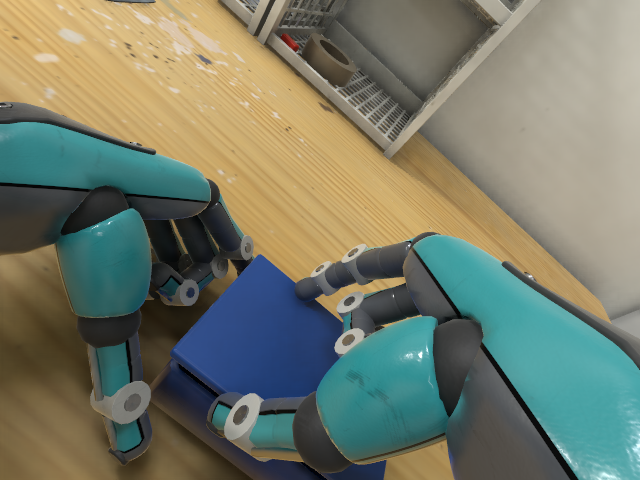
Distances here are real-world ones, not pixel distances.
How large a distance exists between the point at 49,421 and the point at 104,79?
0.186 metres

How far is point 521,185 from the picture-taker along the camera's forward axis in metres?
0.552

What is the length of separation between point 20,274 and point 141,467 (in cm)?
7.8

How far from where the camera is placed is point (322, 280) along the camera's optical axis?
0.122m

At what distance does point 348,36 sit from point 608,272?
58.4 cm

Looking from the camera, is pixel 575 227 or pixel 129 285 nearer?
pixel 129 285

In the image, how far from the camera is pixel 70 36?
0.669ft

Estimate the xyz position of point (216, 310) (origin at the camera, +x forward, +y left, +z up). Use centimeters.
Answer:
(10.6, 3.3, -2.2)

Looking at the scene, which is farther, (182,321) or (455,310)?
(182,321)

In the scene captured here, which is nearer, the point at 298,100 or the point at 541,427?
the point at 541,427

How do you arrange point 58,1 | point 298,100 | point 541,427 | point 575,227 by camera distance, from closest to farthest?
point 541,427, point 58,1, point 298,100, point 575,227

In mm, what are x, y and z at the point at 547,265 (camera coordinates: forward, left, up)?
(521, -355, -40)

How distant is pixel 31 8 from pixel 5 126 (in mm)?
205

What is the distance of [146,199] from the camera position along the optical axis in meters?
0.091

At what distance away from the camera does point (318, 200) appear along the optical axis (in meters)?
0.255

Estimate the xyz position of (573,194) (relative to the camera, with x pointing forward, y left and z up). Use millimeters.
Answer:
(532, -404, 72)

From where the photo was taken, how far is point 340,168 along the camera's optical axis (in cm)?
30.8

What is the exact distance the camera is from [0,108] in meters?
0.070

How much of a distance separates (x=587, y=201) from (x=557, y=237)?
73mm

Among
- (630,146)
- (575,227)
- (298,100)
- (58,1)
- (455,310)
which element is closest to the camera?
(455,310)

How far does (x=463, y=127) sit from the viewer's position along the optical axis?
0.539 meters

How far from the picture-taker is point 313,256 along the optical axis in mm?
213

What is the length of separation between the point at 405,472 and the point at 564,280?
505 mm
